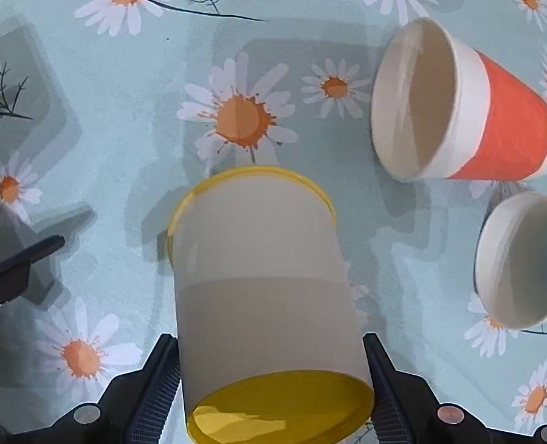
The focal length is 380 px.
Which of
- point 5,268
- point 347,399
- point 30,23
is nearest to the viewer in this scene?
point 347,399

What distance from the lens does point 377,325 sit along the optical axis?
7.79 inches

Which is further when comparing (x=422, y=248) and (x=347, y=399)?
(x=422, y=248)

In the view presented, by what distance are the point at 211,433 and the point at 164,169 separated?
12.7cm

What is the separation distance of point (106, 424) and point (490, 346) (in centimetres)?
23.6

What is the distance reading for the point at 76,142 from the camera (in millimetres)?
171

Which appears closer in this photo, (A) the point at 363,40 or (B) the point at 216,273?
(B) the point at 216,273

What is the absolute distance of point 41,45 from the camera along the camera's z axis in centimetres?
16.4

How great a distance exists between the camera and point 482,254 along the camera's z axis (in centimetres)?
20.3

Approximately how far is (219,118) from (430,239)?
0.132 metres

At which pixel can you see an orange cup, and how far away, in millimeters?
[465,112], 127 millimeters

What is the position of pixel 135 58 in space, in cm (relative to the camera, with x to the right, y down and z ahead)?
(-7.0, -8.7, 17.3)

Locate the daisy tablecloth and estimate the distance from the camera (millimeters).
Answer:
(142, 136), 176 millimeters

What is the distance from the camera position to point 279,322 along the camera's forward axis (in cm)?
9.1

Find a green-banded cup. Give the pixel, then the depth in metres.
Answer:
(537,258), 0.209 metres

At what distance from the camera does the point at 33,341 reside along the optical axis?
172 mm

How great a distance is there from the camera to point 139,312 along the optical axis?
7.08 inches

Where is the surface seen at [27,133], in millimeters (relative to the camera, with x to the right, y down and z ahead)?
(-131, -50, 166)

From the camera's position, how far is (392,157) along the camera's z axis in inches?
6.94

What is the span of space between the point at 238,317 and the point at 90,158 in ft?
0.422
